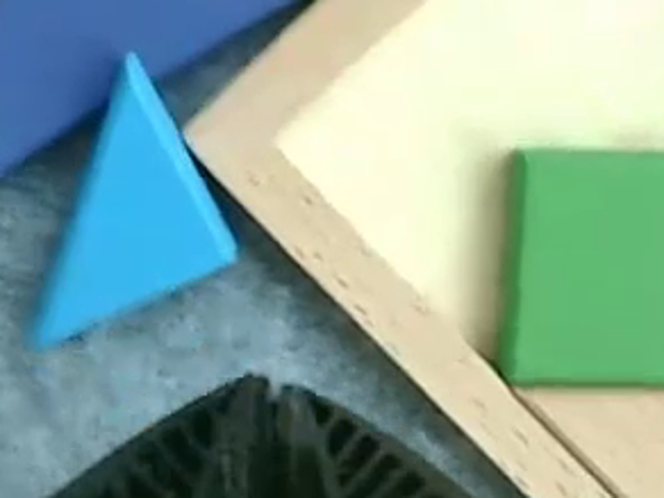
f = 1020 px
From the viewpoint of this photo, the light blue triangle @ x=130, y=203 is 0.15 m away.
From the viewpoint of this photo, the dark blue triangle @ x=101, y=10 is 0.15 m away.
From the viewpoint of this photo, point x=328, y=192 is 0.15 m away.
From the viewpoint of this photo, the green square @ x=633, y=264 is 0.15 m away.
